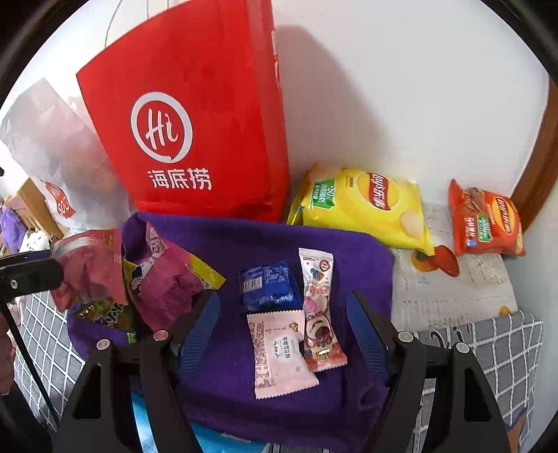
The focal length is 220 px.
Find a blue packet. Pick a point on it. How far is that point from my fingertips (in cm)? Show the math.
Where the fingertips would meet: at (284, 296), depth ≈ 12.9 cm
Blue packet: at (269, 286), depth ≈ 20.5 cm
Forward = object depth - fingertip depth = 20.5 - 12.9 = 7.6 cm
Right of the fingertips ≈ -1.5 cm
Down from the fingertips ≈ 1.1 cm
Straight-line distance = √(forward² + right² + down²) = √(7.6² + (-1.5)² + 1.1²) = 7.8 cm
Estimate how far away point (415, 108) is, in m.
0.204
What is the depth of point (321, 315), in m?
0.176
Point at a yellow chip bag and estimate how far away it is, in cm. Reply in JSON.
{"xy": [366, 206], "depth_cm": 23.9}
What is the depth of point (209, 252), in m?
0.248
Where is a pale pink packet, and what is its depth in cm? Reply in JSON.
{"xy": [279, 348], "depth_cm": 16.2}
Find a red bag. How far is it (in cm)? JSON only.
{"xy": [195, 122], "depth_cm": 16.0}
